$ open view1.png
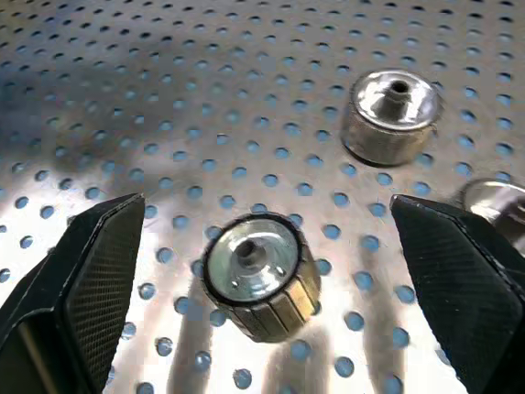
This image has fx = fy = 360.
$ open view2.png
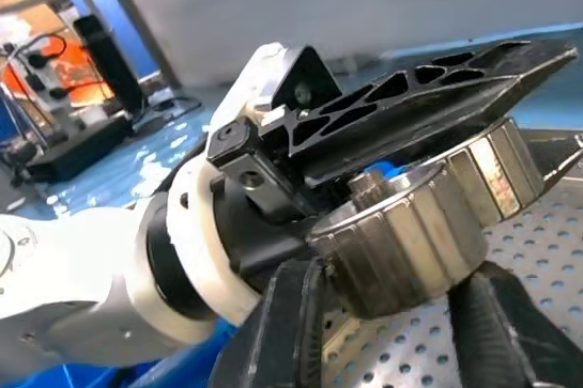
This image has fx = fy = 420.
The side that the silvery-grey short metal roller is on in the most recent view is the right.
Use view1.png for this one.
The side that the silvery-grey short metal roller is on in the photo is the right.
